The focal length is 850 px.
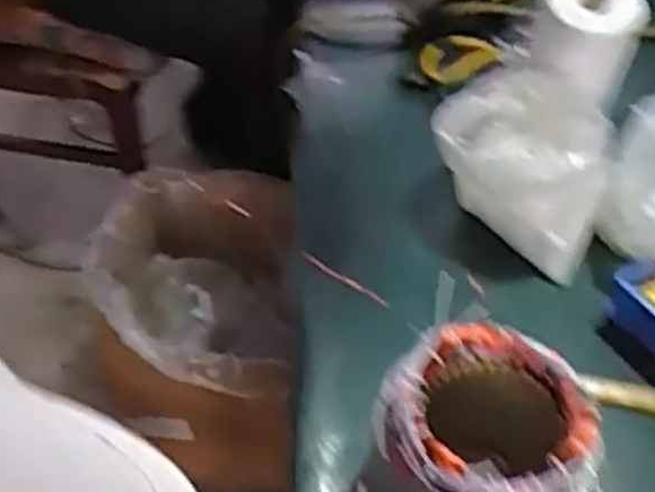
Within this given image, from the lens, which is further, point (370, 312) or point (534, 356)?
point (370, 312)

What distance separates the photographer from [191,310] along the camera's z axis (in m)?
1.44

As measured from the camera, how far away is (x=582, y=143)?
84.8cm

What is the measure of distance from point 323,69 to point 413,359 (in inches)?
22.22

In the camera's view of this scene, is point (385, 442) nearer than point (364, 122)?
Yes

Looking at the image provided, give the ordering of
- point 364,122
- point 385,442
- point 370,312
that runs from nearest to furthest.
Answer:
1. point 385,442
2. point 370,312
3. point 364,122

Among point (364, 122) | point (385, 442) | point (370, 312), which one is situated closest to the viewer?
point (385, 442)

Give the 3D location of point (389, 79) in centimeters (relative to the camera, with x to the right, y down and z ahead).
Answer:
(7.5, -20.1, 110.7)

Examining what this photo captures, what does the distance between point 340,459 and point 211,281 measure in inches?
30.62

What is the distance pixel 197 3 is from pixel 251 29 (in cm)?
10.2

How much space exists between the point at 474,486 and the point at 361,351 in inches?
10.48

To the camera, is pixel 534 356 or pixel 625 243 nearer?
pixel 534 356

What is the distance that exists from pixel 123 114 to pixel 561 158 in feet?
3.31

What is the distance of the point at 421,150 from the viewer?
1033 mm

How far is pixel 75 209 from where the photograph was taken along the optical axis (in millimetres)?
1899

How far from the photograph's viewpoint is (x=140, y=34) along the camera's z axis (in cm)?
156.9

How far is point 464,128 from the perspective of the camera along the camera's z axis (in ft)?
3.08

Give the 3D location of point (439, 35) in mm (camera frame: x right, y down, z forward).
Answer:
(138, -256, 1122)

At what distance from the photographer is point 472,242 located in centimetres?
95.4

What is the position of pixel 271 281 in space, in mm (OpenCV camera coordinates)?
(-98, 63, 1480)

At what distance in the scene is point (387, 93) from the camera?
1.10m

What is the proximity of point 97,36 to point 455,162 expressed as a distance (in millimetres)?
895

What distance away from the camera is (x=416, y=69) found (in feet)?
3.62
